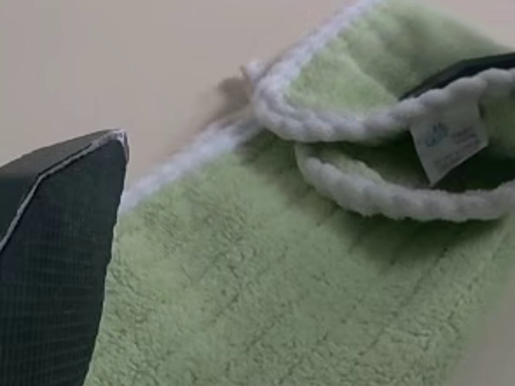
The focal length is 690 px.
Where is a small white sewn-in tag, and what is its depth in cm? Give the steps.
Position in the image: (451, 135)
Edge pixels: (418, 155), (484, 127)
Size in the image = √((484 - 418)² + (155 - 127)²) = 72 px
Real size ≈ 2.5 cm
Depth = focal length × real size / size in the image = 690 × 2.5 / 72 = 24.0 cm
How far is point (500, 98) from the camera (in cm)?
23.5
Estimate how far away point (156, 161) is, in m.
0.231
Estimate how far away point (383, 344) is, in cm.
18.0
